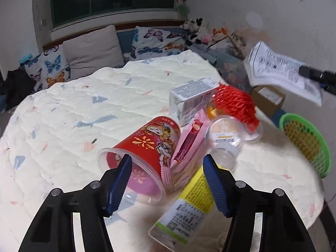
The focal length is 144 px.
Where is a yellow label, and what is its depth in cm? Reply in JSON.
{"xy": [190, 197], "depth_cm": 13.1}
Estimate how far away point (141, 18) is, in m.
1.793
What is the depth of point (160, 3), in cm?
181.3
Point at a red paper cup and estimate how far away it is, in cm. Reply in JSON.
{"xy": [150, 148], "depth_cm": 15.3}
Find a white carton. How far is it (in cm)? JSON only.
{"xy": [190, 99], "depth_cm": 24.8}
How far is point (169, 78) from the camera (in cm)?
44.0
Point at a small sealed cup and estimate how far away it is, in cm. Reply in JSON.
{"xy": [225, 132], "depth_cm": 22.6}
